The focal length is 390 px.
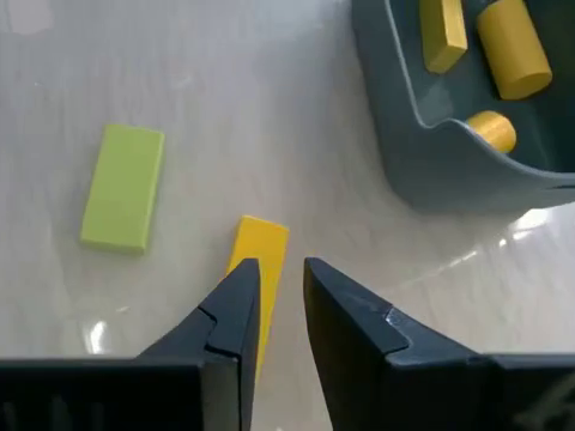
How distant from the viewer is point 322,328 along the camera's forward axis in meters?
0.088

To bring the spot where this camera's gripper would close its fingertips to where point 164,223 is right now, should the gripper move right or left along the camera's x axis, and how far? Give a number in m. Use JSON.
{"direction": "left", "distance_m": 0.063}

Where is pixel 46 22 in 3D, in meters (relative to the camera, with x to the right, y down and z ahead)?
(-0.137, -0.110, 0.207)

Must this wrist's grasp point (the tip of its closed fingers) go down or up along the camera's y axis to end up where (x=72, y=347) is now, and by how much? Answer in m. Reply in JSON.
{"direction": "down", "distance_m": 0.042}

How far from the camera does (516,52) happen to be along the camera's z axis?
0.845 ft

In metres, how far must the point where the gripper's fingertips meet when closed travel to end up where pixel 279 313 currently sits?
0.095

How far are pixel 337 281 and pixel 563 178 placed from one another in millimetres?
132

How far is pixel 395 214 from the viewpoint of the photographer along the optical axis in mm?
235

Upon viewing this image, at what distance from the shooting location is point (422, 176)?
0.659ft

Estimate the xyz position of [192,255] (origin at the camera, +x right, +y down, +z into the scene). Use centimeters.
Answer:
(-4.9, 2.0, 19.5)

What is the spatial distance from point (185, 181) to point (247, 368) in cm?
14.7

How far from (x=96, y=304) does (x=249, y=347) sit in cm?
13.3

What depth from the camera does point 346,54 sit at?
0.257 meters

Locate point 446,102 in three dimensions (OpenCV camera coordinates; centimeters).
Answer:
(10.5, -7.5, 26.9)

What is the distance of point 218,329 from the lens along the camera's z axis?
66 mm

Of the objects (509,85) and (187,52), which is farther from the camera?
(509,85)

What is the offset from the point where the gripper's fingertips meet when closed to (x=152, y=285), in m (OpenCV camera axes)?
(-0.066, 0.017, 0.076)

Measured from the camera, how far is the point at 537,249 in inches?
9.93

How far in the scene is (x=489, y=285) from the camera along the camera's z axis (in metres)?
0.238

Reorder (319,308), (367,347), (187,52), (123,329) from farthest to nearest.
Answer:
(187,52), (123,329), (319,308), (367,347)

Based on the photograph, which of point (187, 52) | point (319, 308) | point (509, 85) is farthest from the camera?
point (509, 85)

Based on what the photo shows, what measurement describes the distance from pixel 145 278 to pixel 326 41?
0.612 feet

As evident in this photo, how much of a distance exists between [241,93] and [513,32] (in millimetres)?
181

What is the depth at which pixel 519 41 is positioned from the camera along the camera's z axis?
10.21 inches

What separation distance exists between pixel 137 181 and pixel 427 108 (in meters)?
0.189

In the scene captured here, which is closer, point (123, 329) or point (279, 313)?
point (123, 329)

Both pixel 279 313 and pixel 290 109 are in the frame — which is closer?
pixel 279 313
